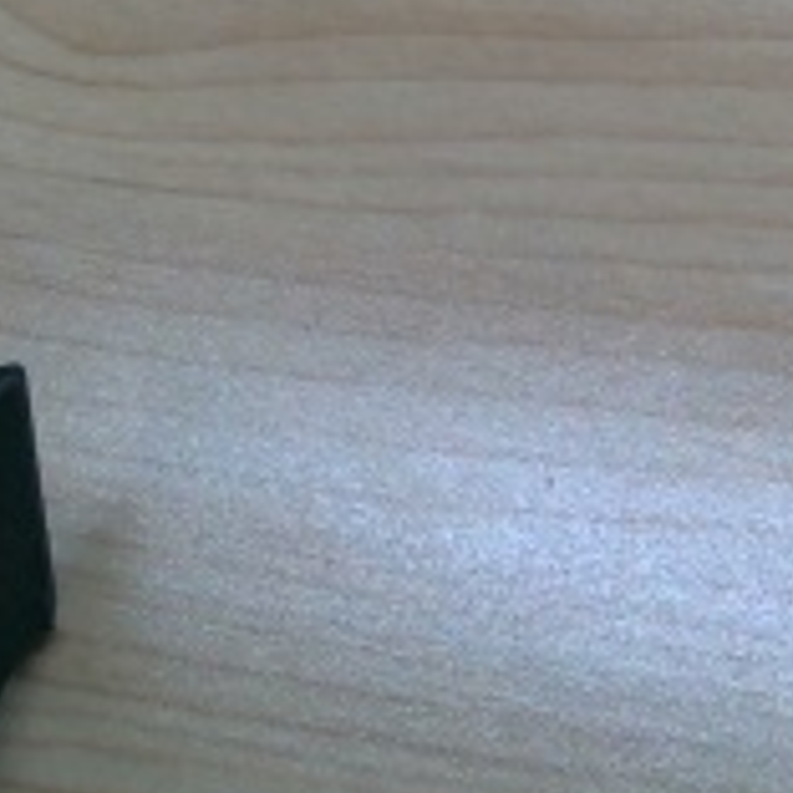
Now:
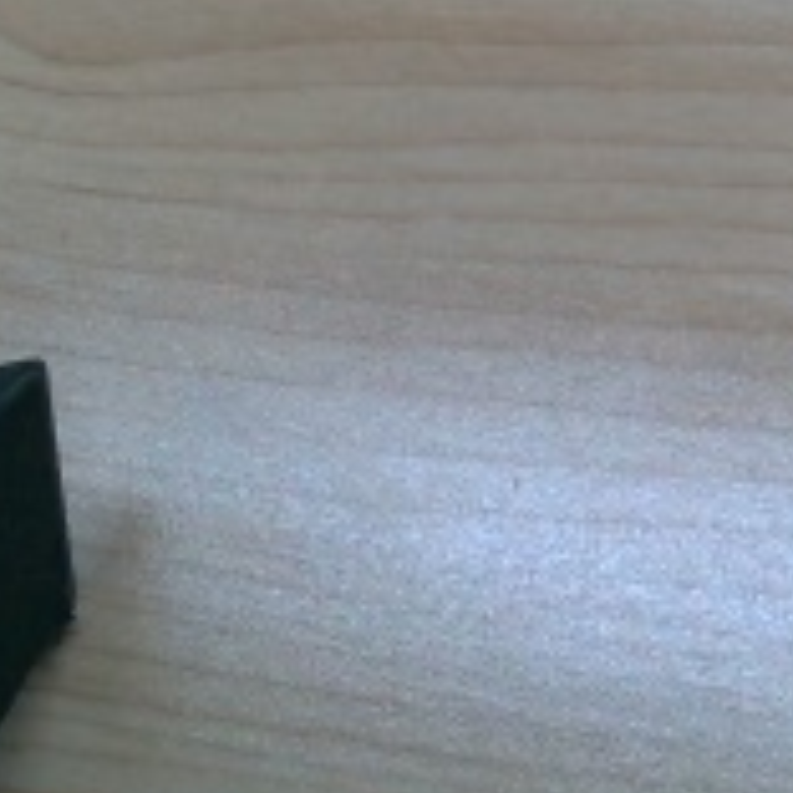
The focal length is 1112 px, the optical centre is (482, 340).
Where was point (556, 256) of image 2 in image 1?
[588, 253]
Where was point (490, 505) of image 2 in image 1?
[522, 505]
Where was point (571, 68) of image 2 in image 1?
[603, 63]
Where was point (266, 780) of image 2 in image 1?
[297, 780]
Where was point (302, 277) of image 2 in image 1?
[331, 271]
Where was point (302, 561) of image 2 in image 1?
[333, 559]
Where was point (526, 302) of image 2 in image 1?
[558, 299]
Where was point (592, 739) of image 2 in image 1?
[626, 742]
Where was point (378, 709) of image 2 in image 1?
[410, 709]
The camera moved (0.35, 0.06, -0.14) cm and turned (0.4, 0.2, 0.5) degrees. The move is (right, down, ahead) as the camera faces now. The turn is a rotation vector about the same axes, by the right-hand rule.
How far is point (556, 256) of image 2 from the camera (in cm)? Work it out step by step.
Match in image 1: (588, 253)
Lens distortion: small
With the camera's turn undone = (588, 253) rotated by (-0.4, -0.2, -0.5) degrees = (583, 260)
Disparity in x = 583 − 556 = 27 px
Pixels from centre = 583 − 482 = 101 px
Depth = (focal length × move right − pixels from centre × move ahead) ÷ disparity = (1112 × 0.35 − 101 × (-0.14)) ÷ 27 = (389.2 − (-14.14)) ÷ 27 = 403.34 ÷ 27 = 14.9 cm
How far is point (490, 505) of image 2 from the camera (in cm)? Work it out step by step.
Match in image 1: (522, 505)
Lens distortion: small
With the camera's turn undone = (522, 505) rotated by (-0.4, -0.2, -0.5) degrees = (520, 513)
Disparity in x = 520 − 490 = 30 px
Pixels from centre = 520 − 482 = 38 px
Depth = (focal length × move right − pixels from centre × move ahead) ÷ disparity = (1112 × 0.35 − 38 × (-0.14)) ÷ 30 = (389.2 − (-5.32)) ÷ 30 = 394.52 ÷ 30 = 13.2 cm
